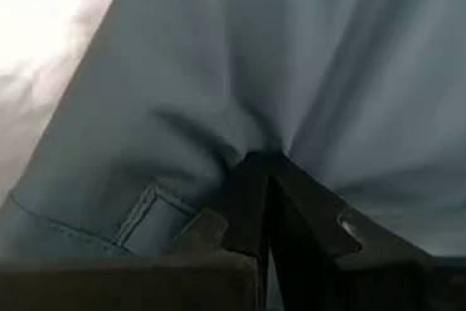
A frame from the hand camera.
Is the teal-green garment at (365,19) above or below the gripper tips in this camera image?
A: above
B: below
A: above
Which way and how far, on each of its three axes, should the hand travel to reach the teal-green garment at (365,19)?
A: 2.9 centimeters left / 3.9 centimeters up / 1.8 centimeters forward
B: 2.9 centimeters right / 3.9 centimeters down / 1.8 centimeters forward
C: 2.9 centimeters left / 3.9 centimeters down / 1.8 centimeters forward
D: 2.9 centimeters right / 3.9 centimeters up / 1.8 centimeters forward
D: 2.9 centimeters right / 3.9 centimeters up / 1.8 centimeters forward
